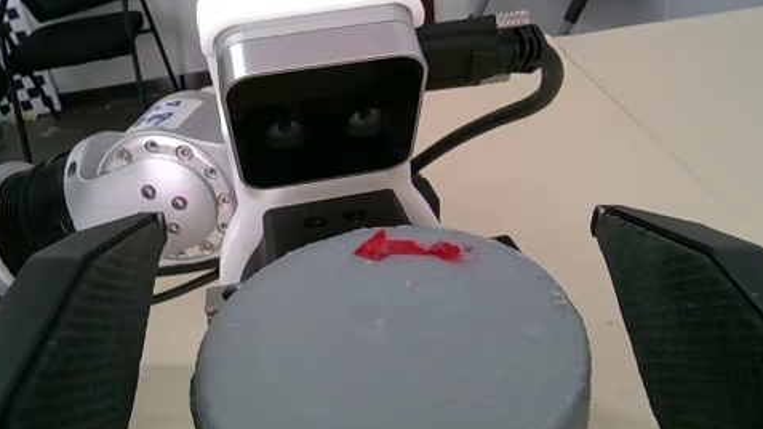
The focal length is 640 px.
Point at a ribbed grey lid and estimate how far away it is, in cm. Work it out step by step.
Position in the image: (394, 402)
Opposite edges: (197, 392), (587, 392)
Apparent size = 587 - 197 = 390 px
Real size: about 4.5 cm
Distance from the camera = focal length * real size / apparent size = 640 * 4.5 / 390 = 7.4 cm
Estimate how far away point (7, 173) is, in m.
0.26
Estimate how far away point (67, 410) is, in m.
0.07
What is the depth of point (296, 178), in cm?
15.1
